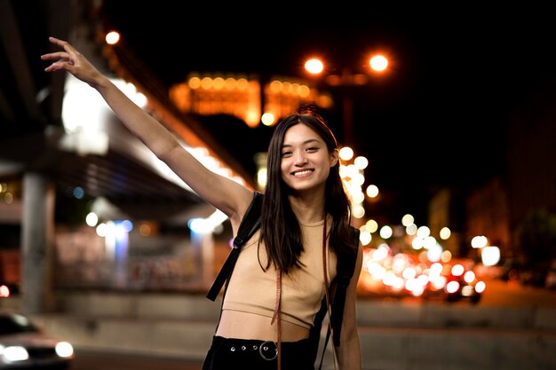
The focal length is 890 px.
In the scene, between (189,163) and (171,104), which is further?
(171,104)

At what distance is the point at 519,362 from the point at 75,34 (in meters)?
10.3

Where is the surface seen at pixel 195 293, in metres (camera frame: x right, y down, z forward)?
(-3.35, 4.41, 36.09)

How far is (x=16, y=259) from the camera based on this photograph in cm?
4619

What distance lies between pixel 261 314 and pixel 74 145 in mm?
26850

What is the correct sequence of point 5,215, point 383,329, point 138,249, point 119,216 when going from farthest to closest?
point 5,215 → point 119,216 → point 138,249 → point 383,329

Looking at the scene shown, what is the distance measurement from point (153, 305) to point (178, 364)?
9.37 metres

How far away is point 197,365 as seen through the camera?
64.0 feet

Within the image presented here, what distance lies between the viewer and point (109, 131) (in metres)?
29.8

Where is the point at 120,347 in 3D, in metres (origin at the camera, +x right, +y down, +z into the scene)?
(-4.00, 4.13, 22.50)

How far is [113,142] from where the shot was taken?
30203 mm

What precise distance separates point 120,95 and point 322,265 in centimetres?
97

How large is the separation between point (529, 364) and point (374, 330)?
371 cm

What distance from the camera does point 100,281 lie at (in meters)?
41.6

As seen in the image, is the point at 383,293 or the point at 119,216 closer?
the point at 383,293

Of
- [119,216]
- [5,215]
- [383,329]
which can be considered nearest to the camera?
[383,329]

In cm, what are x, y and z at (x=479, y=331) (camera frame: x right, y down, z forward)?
(432, 314, 1902)

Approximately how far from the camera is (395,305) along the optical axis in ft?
78.6

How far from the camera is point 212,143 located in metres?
42.9

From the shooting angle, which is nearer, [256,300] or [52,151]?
[256,300]

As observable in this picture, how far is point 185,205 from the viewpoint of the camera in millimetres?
56531

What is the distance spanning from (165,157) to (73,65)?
1.54ft

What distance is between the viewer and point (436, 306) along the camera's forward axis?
2298cm
